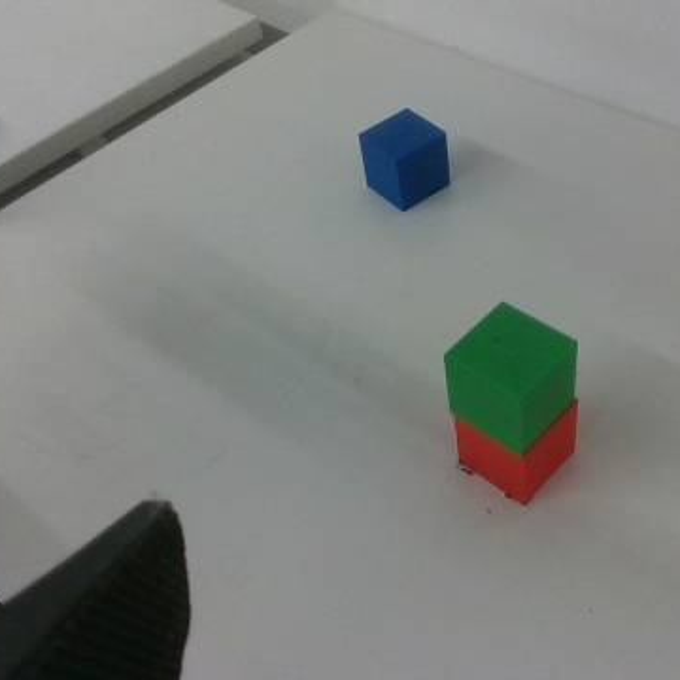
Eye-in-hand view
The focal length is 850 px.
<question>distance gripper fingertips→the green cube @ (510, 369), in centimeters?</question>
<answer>Looks like 31.8 centimeters.</answer>
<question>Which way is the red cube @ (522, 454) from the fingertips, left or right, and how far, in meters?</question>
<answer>Estimate: 0.060 meters to the right.</answer>
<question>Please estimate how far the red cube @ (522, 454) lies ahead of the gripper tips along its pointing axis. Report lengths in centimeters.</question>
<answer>30.8 centimeters forward.</answer>
